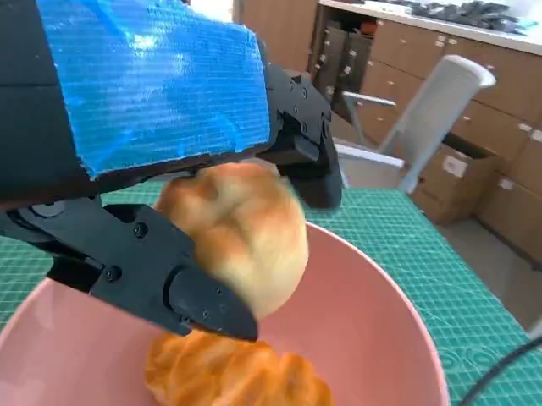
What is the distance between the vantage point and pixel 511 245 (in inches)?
62.87

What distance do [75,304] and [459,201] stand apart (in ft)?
6.00

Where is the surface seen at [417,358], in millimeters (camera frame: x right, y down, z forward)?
(75, 78, 167)

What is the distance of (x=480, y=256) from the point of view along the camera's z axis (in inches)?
60.00

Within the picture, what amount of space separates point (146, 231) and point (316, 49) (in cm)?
349.1

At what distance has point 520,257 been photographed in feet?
5.09

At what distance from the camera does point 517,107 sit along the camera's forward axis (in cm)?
152.6

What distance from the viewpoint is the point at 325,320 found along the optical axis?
0.23 meters

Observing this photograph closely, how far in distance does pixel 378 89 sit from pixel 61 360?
8.378 feet

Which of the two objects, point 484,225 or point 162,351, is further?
point 484,225

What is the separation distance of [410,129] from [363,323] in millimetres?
1023

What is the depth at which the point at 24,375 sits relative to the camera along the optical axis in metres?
0.14

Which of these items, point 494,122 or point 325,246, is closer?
point 325,246

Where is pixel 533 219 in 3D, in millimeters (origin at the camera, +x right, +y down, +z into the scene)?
(1207, 67, 1503)

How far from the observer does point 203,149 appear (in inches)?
2.95

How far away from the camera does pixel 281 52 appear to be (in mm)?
3421

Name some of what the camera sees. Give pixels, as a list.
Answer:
- round bread roll [242, 232]

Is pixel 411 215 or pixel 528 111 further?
pixel 528 111
